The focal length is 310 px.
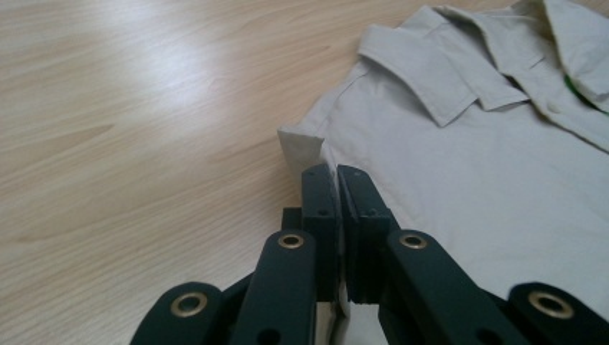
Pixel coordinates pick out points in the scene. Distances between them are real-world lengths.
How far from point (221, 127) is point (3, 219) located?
0.113 m

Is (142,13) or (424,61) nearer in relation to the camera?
(424,61)

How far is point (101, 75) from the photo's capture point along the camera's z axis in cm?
20.9

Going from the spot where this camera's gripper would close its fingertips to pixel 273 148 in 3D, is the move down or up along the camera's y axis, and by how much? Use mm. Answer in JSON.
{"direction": "up", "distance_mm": 22}

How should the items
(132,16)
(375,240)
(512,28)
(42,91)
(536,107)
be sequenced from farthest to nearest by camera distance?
(512,28)
(132,16)
(536,107)
(42,91)
(375,240)

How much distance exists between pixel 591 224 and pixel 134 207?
9.85 inches

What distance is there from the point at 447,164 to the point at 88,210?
0.663ft

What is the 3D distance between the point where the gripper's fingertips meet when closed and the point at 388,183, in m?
0.075

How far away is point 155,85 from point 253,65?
0.233 feet

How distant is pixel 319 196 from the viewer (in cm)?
8.9

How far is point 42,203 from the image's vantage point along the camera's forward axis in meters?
0.150

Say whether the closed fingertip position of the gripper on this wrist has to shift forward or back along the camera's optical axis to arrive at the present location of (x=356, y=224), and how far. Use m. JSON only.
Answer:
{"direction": "back", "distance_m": 0.035}

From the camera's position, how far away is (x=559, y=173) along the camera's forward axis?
0.657ft

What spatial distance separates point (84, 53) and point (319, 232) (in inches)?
9.30

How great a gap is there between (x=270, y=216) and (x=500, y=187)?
0.140 meters

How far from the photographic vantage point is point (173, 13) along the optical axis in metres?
0.267

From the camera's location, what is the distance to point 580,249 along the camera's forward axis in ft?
0.547

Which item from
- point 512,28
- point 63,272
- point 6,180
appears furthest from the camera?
point 512,28

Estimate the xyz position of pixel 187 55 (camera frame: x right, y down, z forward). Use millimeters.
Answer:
(-88, -88, 234)

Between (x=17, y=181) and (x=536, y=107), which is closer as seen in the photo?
(x=17, y=181)

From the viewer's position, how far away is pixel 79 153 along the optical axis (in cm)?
17.0

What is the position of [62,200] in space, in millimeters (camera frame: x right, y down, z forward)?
(-119, 14, 152)

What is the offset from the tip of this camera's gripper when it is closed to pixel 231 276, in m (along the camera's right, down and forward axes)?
(-0.042, 0.039, 0.027)

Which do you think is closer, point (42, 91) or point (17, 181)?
point (17, 181)

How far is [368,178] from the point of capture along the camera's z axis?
10.0 cm

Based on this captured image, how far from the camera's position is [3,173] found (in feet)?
0.516

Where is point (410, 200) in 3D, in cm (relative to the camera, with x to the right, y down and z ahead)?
(6.0, 1.6, 17.6)
